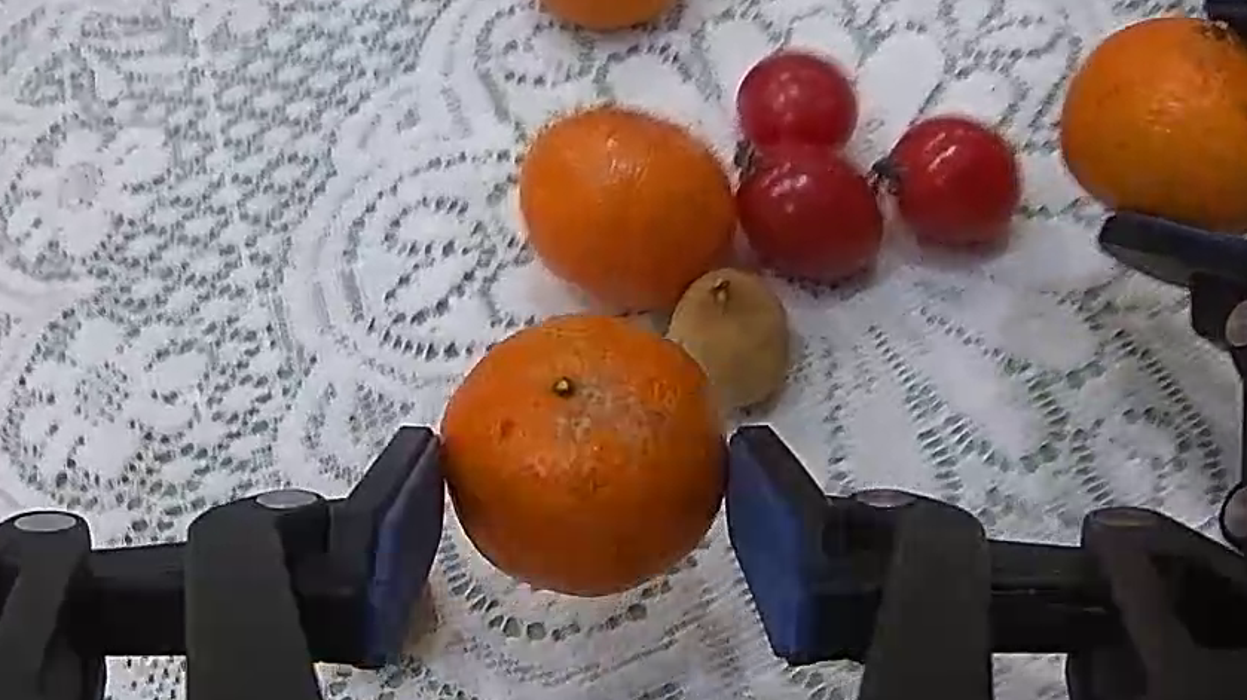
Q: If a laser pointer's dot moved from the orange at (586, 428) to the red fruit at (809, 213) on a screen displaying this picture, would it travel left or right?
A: Right
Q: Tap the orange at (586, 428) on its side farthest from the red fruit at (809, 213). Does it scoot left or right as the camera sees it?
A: Right
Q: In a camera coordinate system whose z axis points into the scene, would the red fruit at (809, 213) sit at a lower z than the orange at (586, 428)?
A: No
